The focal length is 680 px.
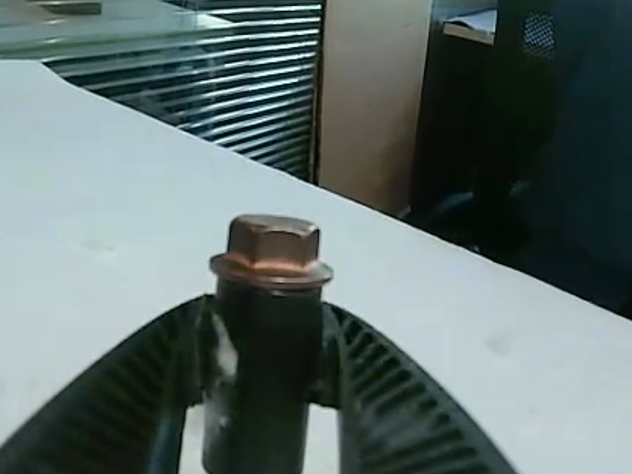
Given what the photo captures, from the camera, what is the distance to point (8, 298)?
355 millimetres

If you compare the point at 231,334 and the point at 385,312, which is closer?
the point at 231,334

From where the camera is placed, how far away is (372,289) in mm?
428

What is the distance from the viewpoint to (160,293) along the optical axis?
38.2cm

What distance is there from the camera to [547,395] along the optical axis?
1.197ft

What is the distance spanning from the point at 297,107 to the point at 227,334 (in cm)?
106.5

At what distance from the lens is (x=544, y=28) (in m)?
0.545

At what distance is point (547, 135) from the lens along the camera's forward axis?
51.0 centimetres

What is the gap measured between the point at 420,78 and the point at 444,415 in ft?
4.607

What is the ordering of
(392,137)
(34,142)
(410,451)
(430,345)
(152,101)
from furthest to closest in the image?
1. (392,137)
2. (152,101)
3. (34,142)
4. (430,345)
5. (410,451)

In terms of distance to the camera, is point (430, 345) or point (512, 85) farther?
point (512, 85)

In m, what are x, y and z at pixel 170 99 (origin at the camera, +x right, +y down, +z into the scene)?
(-0.210, -0.199, 0.977)

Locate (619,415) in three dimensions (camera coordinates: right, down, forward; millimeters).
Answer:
(153, 90, 361)

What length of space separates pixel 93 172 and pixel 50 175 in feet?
0.102

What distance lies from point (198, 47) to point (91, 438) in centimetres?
96.0

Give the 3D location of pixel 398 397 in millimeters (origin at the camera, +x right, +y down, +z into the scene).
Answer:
(13, 25, 108)

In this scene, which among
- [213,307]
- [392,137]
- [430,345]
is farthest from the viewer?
[392,137]

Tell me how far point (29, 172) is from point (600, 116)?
15.89 inches

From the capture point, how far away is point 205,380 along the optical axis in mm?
125

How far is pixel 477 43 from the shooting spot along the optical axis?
1.636m

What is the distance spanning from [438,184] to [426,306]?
4.548 feet

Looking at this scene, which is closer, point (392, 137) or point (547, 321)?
point (547, 321)

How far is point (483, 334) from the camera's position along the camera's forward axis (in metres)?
0.404
